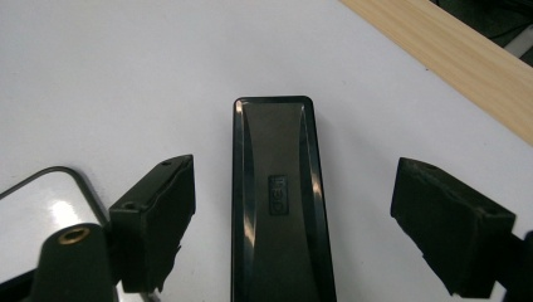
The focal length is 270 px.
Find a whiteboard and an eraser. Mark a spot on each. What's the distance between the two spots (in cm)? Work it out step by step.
Whiteboard: pixel (38, 201), depth: about 16.5 cm
Eraser: pixel (273, 137), depth: about 15.5 cm
Difference in the image plane: about 14.8 cm
Depth difference = 16.5 - 15.5 = 1.0 cm
Total distance = sqrt(difference in the image plane^2 + depth difference^2) = sqrt(14.8^2 + 1.0^2) = 14.8 cm
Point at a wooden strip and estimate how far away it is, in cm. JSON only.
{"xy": [453, 57], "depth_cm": 23.5}
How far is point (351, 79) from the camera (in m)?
0.21
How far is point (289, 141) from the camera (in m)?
0.15
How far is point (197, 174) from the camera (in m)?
0.18
